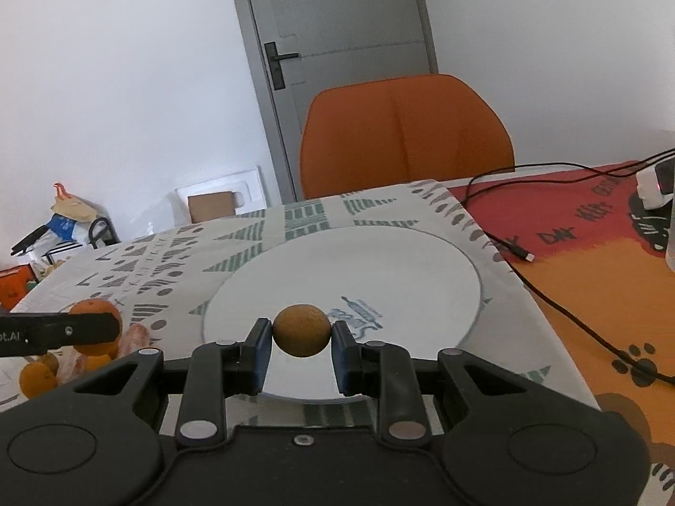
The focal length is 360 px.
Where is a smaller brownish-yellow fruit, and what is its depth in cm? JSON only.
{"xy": [51, 365], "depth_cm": 26.9}
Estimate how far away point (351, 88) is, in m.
0.75
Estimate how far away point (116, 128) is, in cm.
162.6
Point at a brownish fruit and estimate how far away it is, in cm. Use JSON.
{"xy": [302, 326], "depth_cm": 12.8}
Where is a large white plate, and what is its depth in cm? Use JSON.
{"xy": [403, 288], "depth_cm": 28.4}
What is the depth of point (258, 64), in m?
1.51
